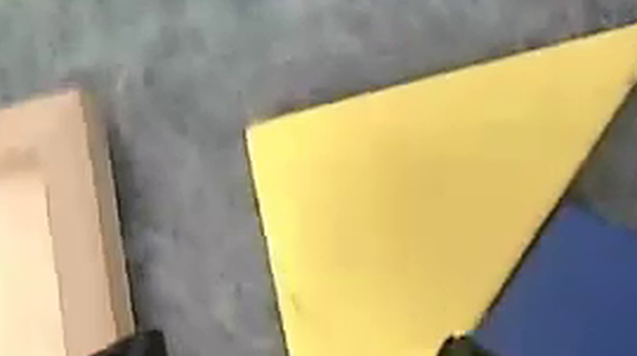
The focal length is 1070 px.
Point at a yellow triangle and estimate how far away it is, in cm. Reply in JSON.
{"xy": [404, 196], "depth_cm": 17.3}
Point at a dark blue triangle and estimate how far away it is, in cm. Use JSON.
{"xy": [626, 338], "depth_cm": 15.9}
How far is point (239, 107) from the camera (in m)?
0.19
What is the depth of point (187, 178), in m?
0.19
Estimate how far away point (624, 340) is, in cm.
15.9
